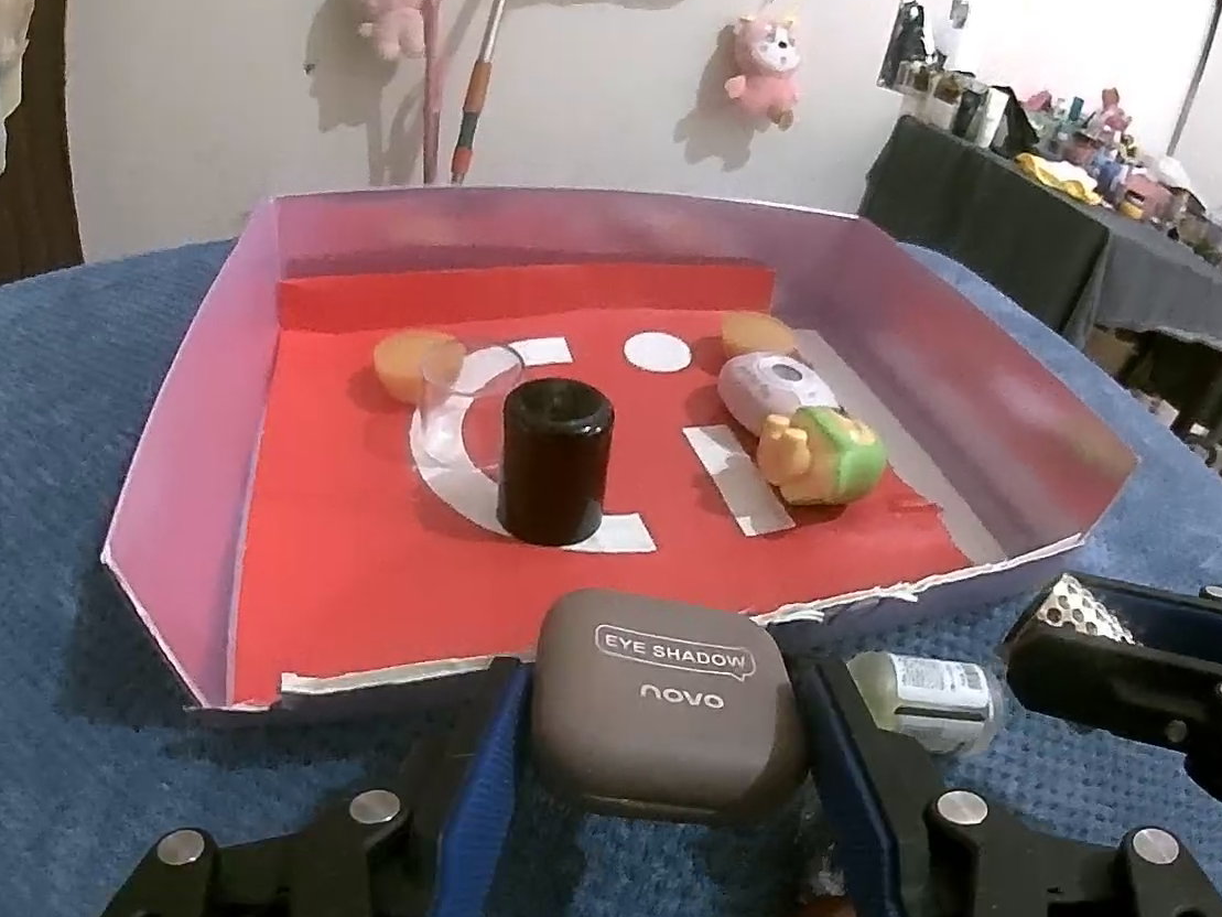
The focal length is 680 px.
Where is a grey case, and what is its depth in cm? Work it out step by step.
Position in the image: (667, 711)
Edges: (533, 695), (798, 719)
Size in the image = sqrt((798 - 533)**2 + (719 - 695)**2) = 266 px
Physical size ~ 4.6 cm
Distance = focal length * physical size / size in the image = 680 * 4.6 / 266 = 11.8 cm
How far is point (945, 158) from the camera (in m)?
1.285
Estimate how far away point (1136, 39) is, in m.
1.369
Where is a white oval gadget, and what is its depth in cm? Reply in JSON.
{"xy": [758, 383], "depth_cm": 27.6}
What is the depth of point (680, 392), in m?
0.302
